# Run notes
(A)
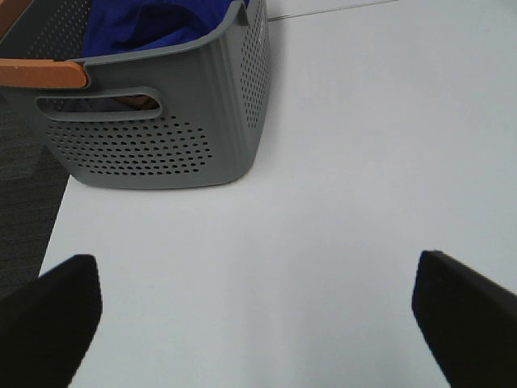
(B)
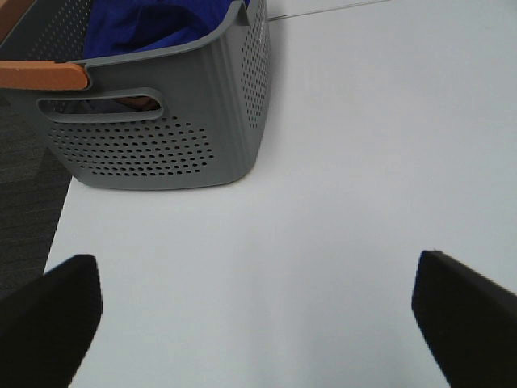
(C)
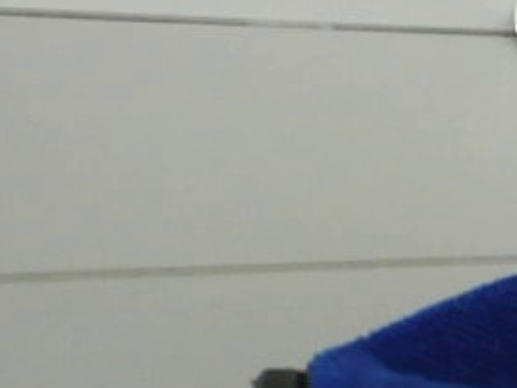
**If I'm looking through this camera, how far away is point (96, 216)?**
Roughly 70.4 cm

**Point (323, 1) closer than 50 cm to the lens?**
No

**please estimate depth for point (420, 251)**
Roughly 71.0 cm

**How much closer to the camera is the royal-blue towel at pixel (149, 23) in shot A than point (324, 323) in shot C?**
10.6 cm

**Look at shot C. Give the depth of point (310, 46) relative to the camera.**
Roughly 100.5 cm

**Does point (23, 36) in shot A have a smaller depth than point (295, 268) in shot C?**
Yes

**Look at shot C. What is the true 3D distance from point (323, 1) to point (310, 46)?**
Roughly 6.1 cm

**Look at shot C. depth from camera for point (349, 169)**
Roughly 80.0 cm

